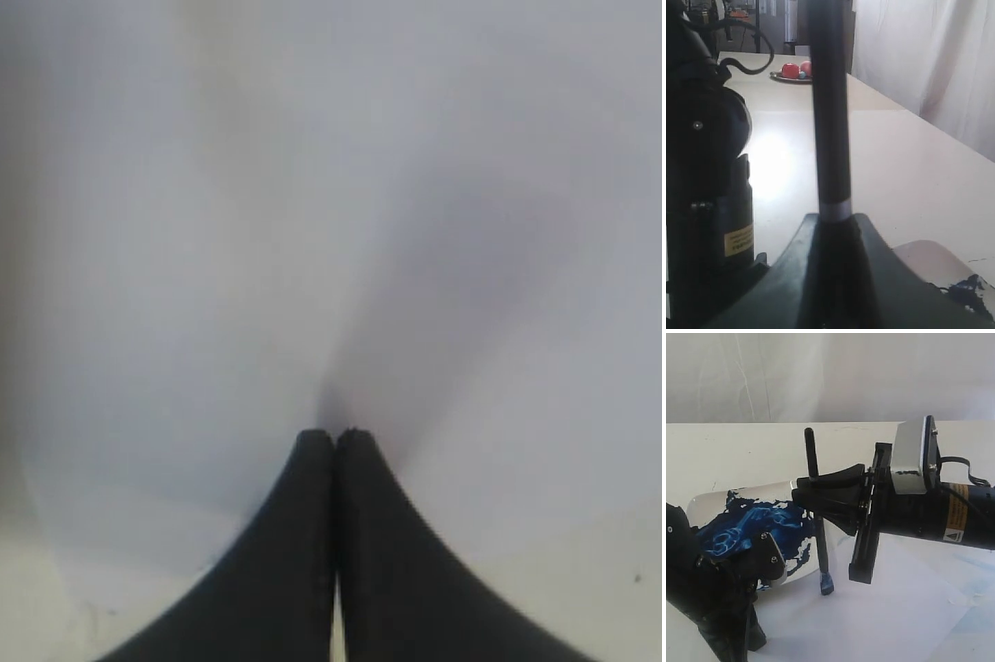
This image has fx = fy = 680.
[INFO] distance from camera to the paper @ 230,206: 11.9 centimetres
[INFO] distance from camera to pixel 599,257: 12.9 centimetres
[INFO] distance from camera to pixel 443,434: 12.8 centimetres
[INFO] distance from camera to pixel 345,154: 12.1 centimetres
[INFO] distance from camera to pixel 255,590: 7.2 centimetres
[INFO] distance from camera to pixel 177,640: 6.2 centimetres
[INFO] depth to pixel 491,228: 12.6 centimetres
